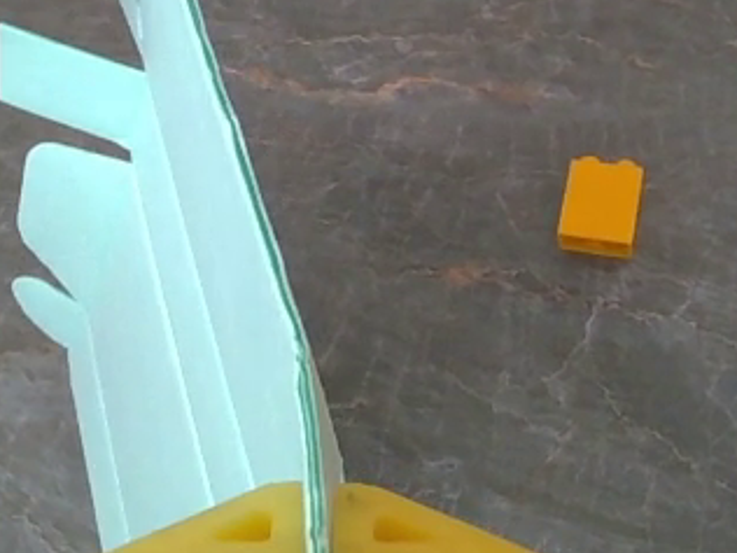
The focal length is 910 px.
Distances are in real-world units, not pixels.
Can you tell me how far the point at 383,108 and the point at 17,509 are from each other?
0.853 feet

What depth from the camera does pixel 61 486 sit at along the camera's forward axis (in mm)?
420

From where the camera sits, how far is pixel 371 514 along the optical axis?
0.09m

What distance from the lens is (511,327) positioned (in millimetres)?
406

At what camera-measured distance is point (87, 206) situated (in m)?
0.32

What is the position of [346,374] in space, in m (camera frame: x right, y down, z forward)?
(-0.010, 0.043, 0.413)

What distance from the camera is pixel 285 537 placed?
8.1cm

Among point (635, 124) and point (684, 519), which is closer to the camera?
point (684, 519)

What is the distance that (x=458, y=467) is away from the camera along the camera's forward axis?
1.270 ft

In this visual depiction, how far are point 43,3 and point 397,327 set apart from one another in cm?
32.4

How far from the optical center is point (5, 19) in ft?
1.82

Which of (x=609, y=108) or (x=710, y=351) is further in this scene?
(x=609, y=108)

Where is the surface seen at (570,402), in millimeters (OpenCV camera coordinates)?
(83, 51, 388)

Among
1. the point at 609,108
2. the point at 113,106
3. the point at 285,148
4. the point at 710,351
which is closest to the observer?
the point at 113,106

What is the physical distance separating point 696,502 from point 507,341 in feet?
0.32

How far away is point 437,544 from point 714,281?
0.35 metres

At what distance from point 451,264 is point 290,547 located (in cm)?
34.9

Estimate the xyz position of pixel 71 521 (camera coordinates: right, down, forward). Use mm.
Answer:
(-133, 109, 412)

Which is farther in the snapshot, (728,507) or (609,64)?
(609,64)

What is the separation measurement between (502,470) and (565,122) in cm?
16.9

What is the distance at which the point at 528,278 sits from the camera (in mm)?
413

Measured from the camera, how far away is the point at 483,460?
0.39 metres

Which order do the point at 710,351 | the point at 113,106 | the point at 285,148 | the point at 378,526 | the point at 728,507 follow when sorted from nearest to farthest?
the point at 378,526, the point at 113,106, the point at 728,507, the point at 710,351, the point at 285,148
